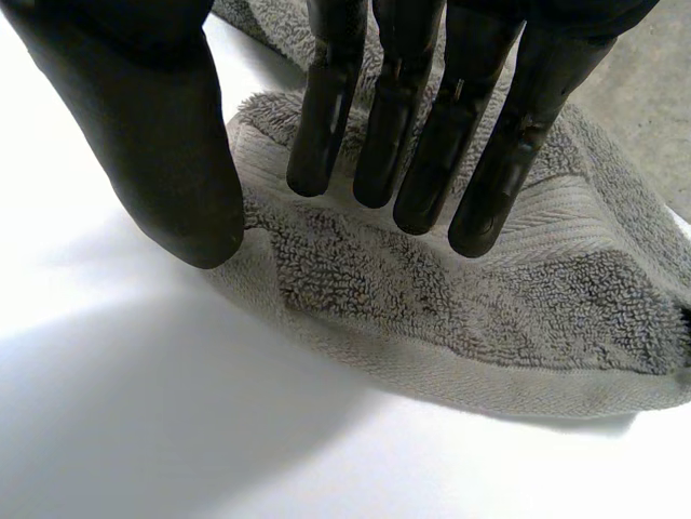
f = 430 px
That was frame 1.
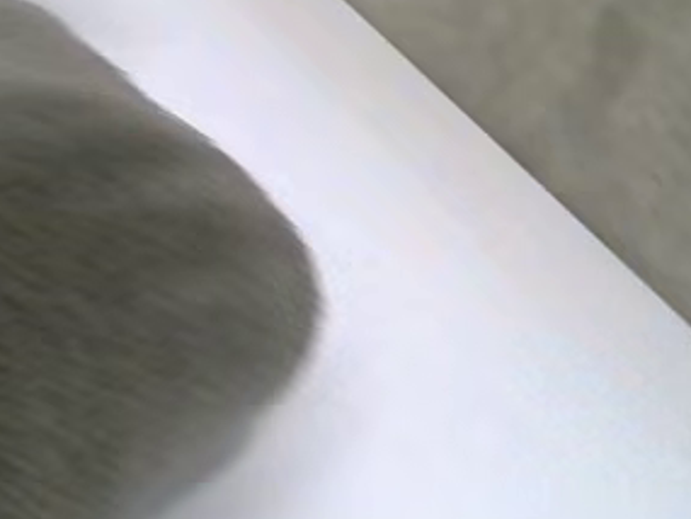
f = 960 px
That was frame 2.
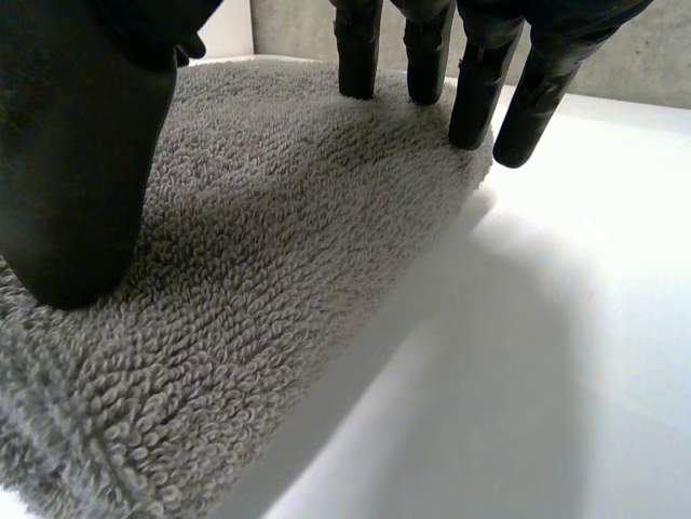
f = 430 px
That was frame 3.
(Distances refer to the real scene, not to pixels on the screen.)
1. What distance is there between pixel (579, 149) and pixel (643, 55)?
25.9 cm.
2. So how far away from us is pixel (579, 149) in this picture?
36.3 cm.
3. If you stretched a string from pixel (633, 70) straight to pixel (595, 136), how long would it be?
19.3 cm.
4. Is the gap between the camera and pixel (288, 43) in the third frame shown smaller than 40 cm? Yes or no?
No.
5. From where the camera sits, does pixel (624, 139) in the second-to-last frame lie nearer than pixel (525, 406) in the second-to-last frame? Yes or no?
No.
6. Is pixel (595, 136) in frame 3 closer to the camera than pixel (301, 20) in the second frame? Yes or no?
Yes.
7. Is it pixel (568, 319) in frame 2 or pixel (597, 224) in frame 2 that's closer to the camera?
Pixel (568, 319) in frame 2.
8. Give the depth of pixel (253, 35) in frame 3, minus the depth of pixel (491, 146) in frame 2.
16.7 cm.
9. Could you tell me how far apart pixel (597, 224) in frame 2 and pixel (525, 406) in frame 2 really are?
25.9 cm.
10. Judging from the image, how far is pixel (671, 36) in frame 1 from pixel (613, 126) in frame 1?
12.0 cm.
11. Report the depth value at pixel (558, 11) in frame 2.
67.6 cm.
